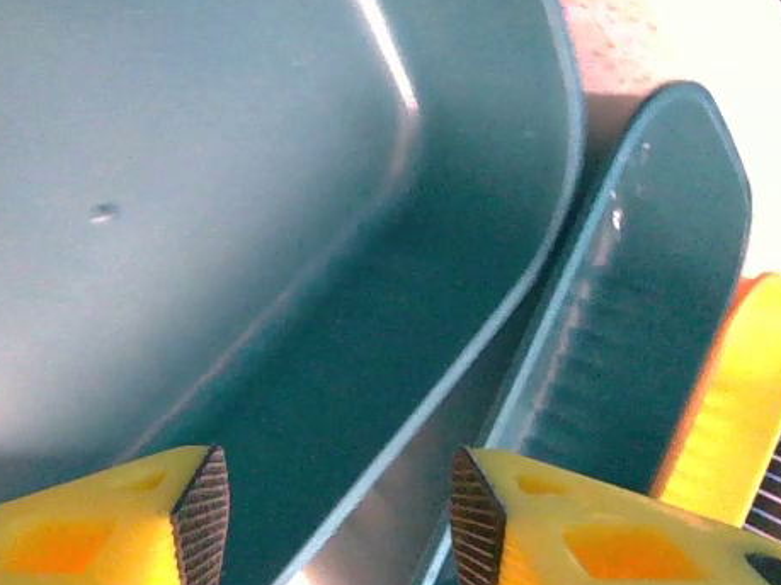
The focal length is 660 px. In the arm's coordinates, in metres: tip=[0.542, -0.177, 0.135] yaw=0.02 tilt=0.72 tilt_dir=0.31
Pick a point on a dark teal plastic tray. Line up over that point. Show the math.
Dark teal plastic tray: pixel (184, 131)
Spot straight below the gripper: (67, 270)
Gap right in the image ≈ 0.037 m
Gap up in the image ≈ 0.035 m
Image right, in the arm's axes = (cos(yaw), sin(yaw)) = (cos(0.02), sin(0.02)) = (1.000, 0.020)
Image up, in the arm's axes = (-sin(yaw), cos(yaw)) = (-0.020, 1.000)
Move = gap right · image right + gap up · image up = 0.037 · (1.000, 0.020) + 0.035 · (-0.020, 1.000) = (0.036, 0.036) m
Goal = tip + move = (0.542, -0.177) + (0.036, 0.036) = (0.578, -0.141) m
Length of the move = √(0.036² + 0.036²) = 0.051 m
Lined up to begin with (within 0.02 m)? 0.051 ≥ 0.02, so no
